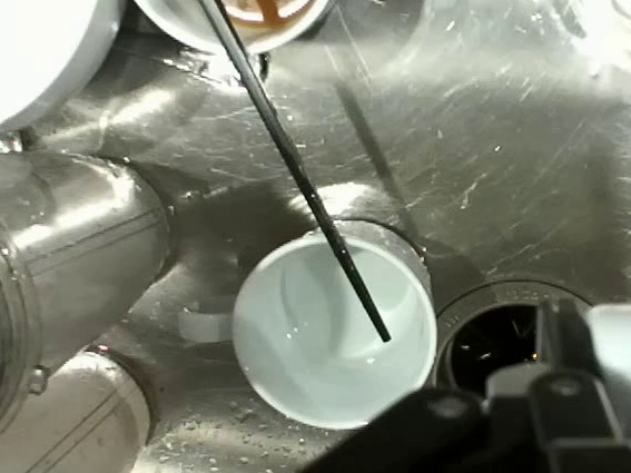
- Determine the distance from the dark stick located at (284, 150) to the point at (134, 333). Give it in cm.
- approx. 16.6cm
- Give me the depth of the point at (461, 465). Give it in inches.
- approx. 4.5in
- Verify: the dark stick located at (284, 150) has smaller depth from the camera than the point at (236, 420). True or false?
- true
